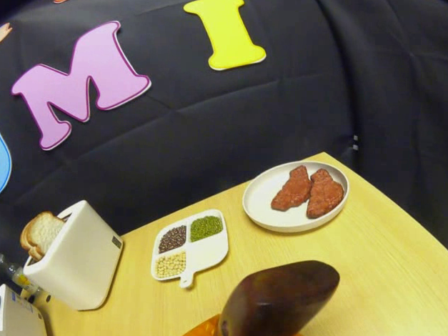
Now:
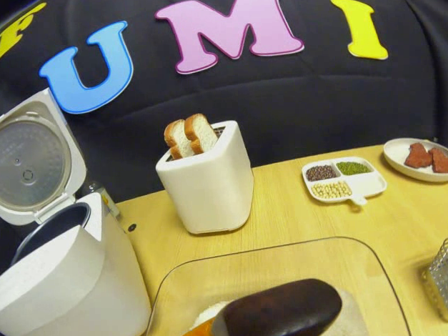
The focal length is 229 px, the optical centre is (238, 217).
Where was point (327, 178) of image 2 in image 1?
[175, 246]
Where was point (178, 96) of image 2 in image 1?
[53, 170]
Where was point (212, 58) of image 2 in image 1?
[66, 126]
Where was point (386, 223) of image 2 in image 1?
[213, 306]
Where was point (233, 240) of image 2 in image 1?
[97, 319]
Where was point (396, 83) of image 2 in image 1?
[283, 86]
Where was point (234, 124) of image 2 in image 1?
[82, 206]
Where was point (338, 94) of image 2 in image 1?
[205, 124]
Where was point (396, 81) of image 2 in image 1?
[283, 84]
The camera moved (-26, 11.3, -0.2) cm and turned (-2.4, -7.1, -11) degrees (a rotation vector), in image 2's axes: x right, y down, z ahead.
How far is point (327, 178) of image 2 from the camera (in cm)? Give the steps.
Same point in image 1: (175, 246)
Lens distortion: too large to triangulate
Depth ~ 44.8 cm
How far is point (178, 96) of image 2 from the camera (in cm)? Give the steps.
Same point in image 1: (53, 170)
Lens distortion: too large to triangulate
Depth ~ 51.8 cm
